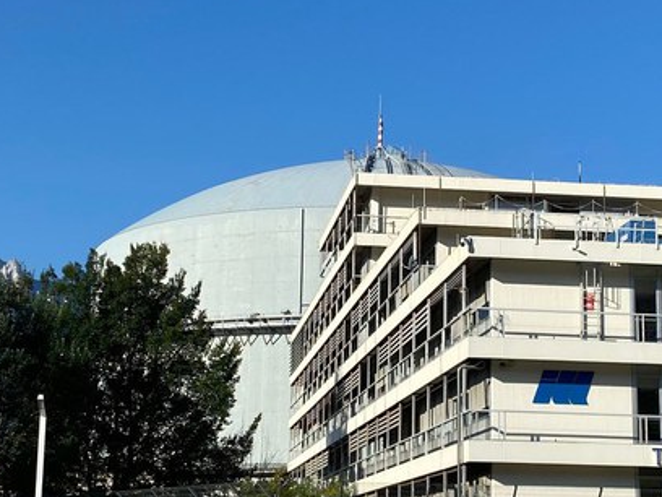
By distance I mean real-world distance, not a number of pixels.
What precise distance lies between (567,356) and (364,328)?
74.7 feet

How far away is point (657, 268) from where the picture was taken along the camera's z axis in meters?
48.8

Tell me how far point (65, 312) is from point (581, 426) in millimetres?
27831

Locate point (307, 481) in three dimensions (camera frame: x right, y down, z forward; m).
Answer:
(-0.89, 8.84, 59.17)

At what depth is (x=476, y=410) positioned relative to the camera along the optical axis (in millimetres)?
47683

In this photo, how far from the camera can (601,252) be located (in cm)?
4797

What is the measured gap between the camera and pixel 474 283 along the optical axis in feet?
164

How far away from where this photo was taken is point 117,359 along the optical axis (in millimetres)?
67870

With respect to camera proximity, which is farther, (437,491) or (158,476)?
(158,476)

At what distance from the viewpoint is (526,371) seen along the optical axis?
47122 millimetres

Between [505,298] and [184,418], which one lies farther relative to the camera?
[184,418]

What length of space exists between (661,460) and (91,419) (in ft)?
96.9

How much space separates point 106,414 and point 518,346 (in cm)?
2668

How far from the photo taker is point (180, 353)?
68.0 m

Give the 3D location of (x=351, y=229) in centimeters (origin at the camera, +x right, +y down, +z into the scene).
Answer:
(97, -88, 7374)

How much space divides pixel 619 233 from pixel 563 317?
446 cm

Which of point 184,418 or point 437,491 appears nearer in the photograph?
point 437,491

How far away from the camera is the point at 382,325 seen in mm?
62931

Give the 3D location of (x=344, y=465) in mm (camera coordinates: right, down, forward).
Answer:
(655, 10162, 73057)

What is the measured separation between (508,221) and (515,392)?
13.3 m

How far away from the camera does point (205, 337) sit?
226ft
